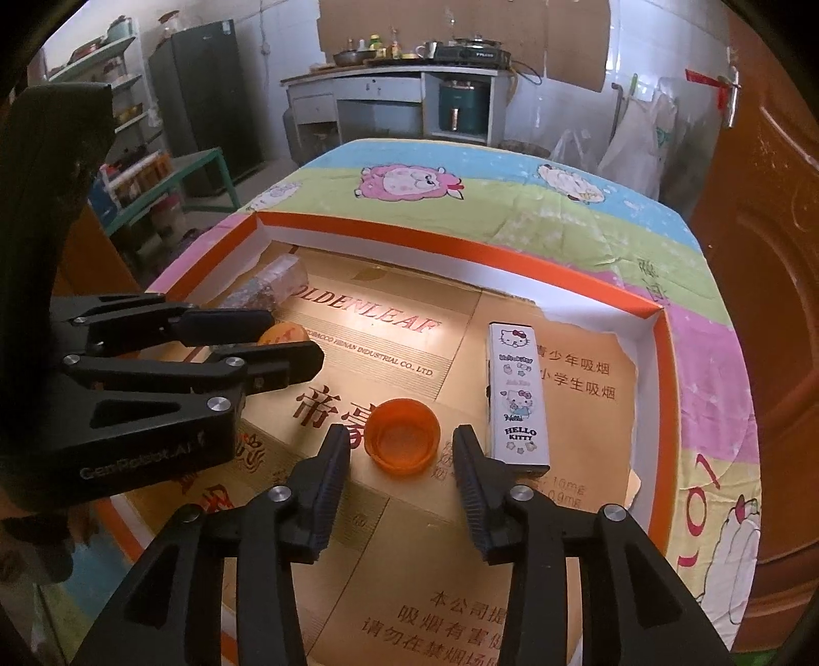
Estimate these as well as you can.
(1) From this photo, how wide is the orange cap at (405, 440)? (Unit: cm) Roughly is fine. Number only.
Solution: 3
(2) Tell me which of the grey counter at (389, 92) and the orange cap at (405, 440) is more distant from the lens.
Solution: grey counter
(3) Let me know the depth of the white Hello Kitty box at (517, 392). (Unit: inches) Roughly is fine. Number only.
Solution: 5
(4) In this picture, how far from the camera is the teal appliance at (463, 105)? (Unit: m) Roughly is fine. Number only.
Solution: 1.16
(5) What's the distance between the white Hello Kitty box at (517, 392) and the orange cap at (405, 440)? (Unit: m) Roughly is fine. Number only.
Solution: 0.05
